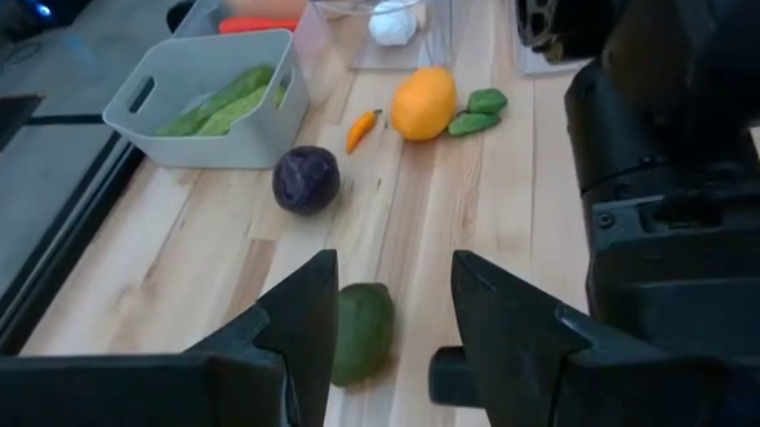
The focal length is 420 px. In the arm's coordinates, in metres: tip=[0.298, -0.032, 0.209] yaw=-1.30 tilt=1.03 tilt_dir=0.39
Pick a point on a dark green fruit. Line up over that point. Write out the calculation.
Dark green fruit: at (361, 330)
Where the gripper would land: (440, 425)
Gap right in the image ≈ -0.044 m
Gap up in the image ≈ 0.054 m
Image right, in the arm's axes = (cos(yaw), sin(yaw)) = (cos(-1.30), sin(-1.30)) = (0.267, -0.964)
Image up, in the arm's axes = (-sin(yaw), cos(yaw)) = (0.964, 0.267)
Move = gap right * image right + gap up * image up = -0.044 * (0.267, -0.964) + 0.054 * (0.964, 0.267) = (0.040, 0.057) m
Goal = tip + move = (0.298, -0.032) + (0.040, 0.057) = (0.338, 0.025) m
Length of the move = sqrt(0.040^2 + 0.057^2) = 0.070 m
Already lined up (within 0.02 m)? 0.070 >= 0.02, so no
